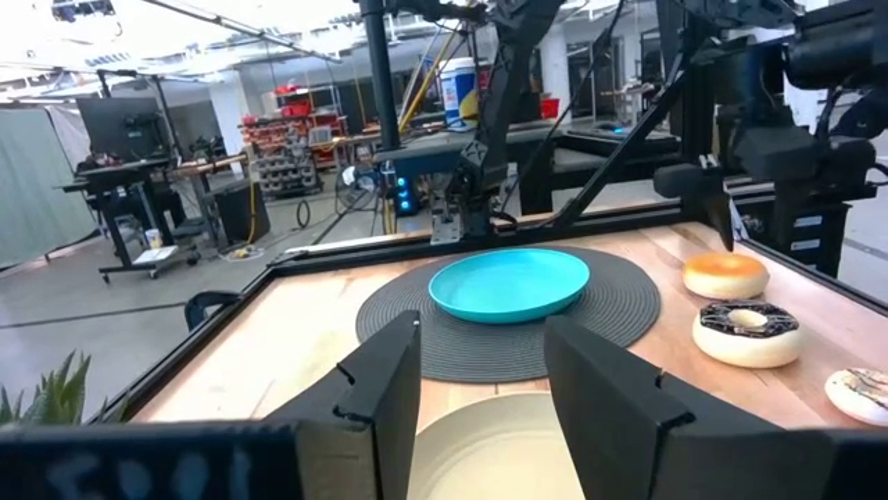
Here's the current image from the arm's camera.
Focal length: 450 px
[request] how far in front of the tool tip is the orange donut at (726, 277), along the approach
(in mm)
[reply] 326 mm
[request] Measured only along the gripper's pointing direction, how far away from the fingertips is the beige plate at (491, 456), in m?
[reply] 0.149 m
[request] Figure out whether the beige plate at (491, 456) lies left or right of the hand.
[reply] Right
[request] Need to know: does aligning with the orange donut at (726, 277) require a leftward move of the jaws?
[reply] No
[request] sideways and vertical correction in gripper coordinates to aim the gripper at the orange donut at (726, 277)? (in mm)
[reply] 274 mm right and 122 mm down
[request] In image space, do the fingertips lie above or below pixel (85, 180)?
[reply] Below
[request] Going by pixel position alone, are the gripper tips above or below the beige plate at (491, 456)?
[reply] Above
